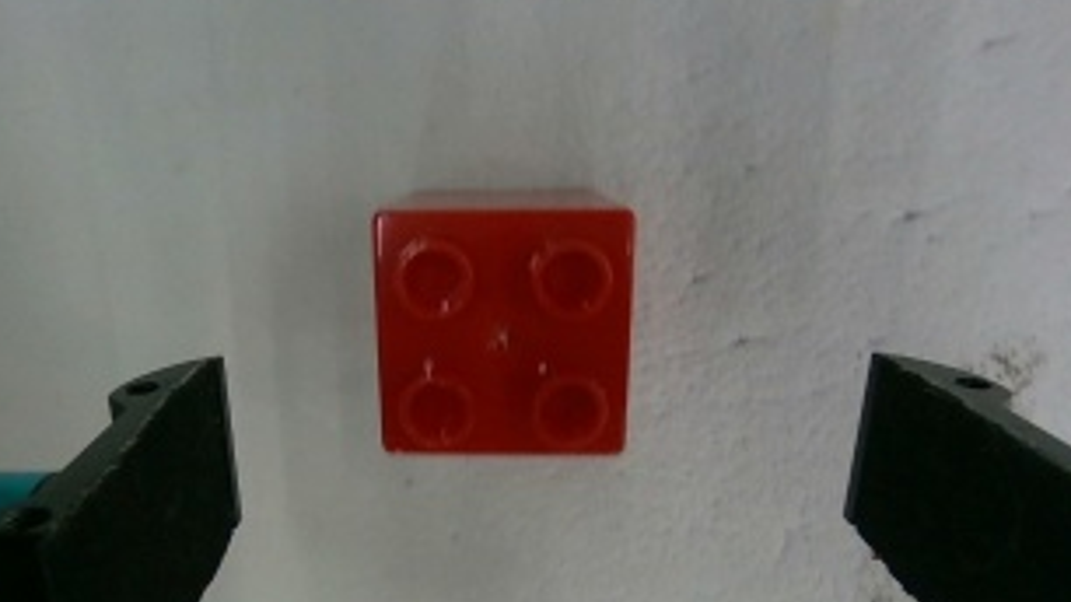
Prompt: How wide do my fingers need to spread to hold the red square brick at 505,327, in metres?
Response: 0.030 metres

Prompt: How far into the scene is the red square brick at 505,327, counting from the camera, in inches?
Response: About 3.6 inches from the camera.

